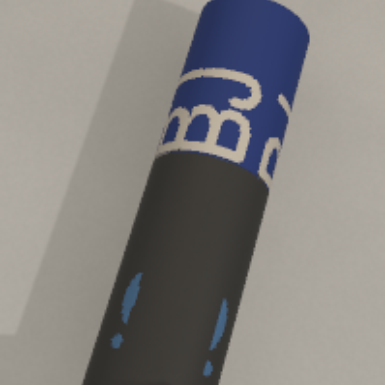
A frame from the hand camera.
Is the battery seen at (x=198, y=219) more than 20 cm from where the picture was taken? nope
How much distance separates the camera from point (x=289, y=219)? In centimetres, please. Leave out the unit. 14.1
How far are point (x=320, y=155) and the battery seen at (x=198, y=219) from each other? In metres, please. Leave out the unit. 0.035
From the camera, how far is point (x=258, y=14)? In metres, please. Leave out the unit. 0.131
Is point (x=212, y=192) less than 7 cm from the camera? nope
